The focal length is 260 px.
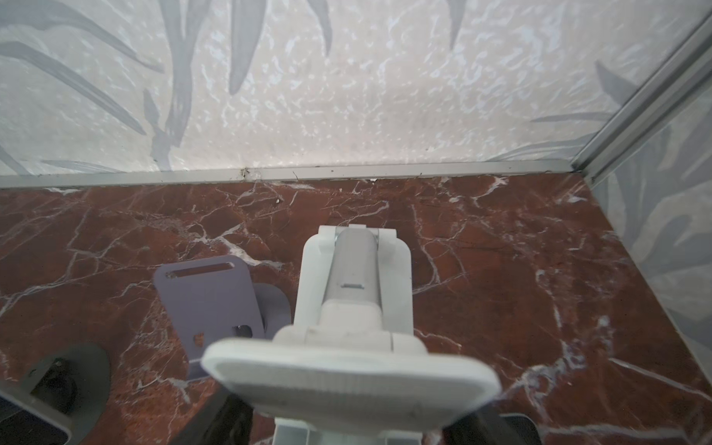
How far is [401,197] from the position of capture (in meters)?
0.332

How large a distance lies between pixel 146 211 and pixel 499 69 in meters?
0.437

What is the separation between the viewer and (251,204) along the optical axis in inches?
12.55

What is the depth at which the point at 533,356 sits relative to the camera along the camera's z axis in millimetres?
245

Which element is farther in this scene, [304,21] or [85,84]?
[85,84]

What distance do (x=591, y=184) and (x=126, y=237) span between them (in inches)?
23.56

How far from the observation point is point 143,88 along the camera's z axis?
0.276 metres

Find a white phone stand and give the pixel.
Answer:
(350,368)

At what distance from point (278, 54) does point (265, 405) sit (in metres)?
0.286

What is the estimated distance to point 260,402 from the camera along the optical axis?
7.1cm

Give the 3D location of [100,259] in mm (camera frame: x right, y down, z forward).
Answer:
(-285, 39, 275)

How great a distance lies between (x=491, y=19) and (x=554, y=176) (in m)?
0.208

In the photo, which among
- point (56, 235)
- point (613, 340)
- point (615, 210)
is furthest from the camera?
point (615, 210)

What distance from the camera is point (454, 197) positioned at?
1.098ft

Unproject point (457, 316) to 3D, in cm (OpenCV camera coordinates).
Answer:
(9.8, 8.7, 26.0)

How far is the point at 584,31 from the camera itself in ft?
0.877

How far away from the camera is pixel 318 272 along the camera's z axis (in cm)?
15.7

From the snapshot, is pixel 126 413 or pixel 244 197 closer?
pixel 126 413
